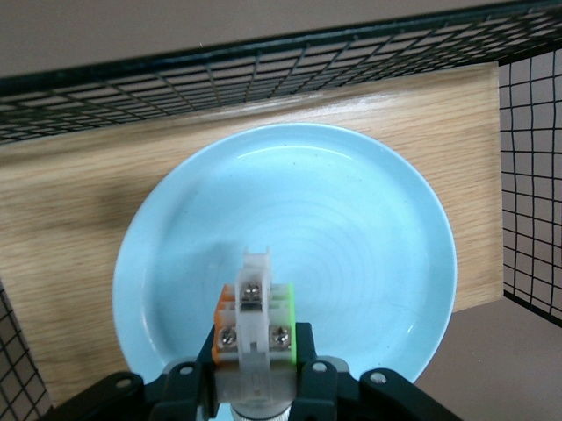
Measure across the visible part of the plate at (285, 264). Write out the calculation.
Physical size ≈ 18.4 cm
Edges: (119, 253), (455, 253)
Apparent size = 455 − 119 = 336 px
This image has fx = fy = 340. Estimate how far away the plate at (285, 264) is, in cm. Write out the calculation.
Depth = focal length × physical size / apparent size = 340 × 18.4 / 336 = 18.6 cm
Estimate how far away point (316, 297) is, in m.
0.205
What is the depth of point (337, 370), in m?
0.118
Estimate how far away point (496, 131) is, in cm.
20.8
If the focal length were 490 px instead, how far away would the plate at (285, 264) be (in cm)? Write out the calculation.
Depth = focal length × physical size / apparent size = 490 × 18.4 / 336 = 26.8 cm
